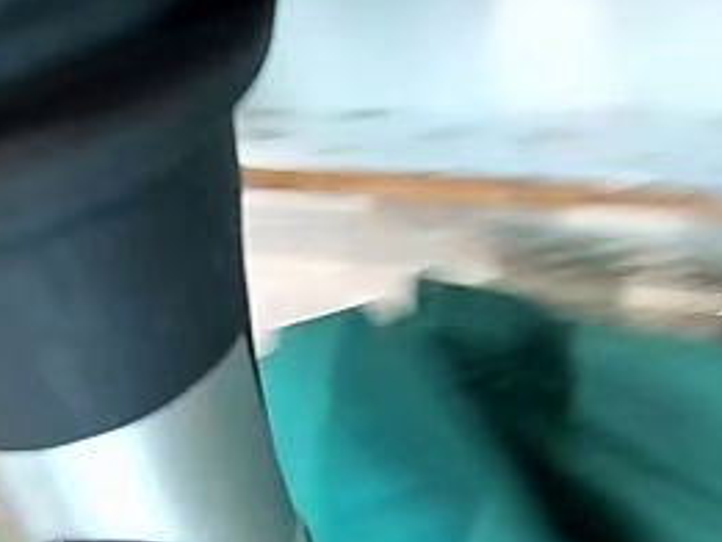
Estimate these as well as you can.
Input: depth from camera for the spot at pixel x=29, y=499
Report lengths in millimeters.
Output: 62
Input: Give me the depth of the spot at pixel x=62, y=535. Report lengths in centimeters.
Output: 6.5
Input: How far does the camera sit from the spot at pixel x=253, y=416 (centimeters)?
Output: 7.2
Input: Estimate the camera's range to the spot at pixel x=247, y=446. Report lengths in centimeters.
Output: 7.1
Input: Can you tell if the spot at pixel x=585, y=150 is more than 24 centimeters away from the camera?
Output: nope
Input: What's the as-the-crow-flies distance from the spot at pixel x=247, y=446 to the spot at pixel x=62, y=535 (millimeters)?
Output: 16
